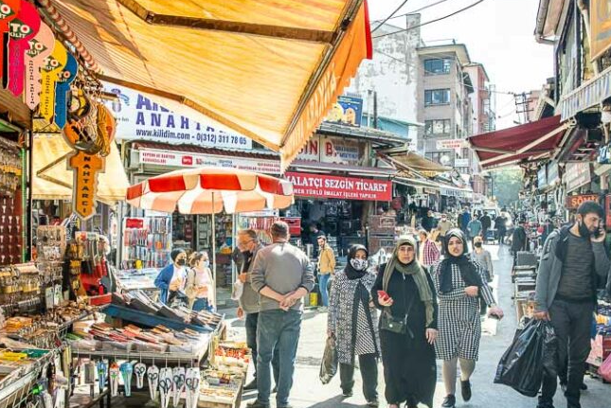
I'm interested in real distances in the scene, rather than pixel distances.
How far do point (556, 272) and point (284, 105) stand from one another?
10.4ft

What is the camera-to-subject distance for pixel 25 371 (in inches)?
128

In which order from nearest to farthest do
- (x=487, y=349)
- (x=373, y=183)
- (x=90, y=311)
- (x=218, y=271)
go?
(x=90, y=311)
(x=487, y=349)
(x=218, y=271)
(x=373, y=183)

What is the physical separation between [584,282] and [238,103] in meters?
3.96

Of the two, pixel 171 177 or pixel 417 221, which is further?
pixel 417 221

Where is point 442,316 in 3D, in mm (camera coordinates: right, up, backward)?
(1466, -1211, -6573)

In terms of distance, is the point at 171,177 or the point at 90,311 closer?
the point at 90,311

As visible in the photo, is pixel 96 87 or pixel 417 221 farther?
pixel 417 221

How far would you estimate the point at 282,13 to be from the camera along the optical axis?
4.00 m

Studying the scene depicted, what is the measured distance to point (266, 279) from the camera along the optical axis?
6.58m

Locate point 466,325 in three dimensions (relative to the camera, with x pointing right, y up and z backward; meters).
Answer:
(1.70, -1.29, -6.50)

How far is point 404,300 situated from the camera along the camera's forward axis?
634 cm

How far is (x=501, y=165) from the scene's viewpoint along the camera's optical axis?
15088 millimetres

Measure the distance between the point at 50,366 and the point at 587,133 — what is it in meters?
10.9

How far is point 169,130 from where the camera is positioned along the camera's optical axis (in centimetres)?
1575

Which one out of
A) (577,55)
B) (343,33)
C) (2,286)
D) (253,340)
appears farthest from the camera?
(577,55)

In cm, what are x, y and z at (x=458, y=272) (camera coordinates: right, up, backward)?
(163, -74, -663)

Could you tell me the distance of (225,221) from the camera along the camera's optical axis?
17251 millimetres

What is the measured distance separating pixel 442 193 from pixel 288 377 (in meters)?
34.1

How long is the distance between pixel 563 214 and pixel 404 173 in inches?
244

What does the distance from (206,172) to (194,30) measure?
371 cm

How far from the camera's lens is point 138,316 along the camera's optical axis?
594cm

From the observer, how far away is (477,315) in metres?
6.51
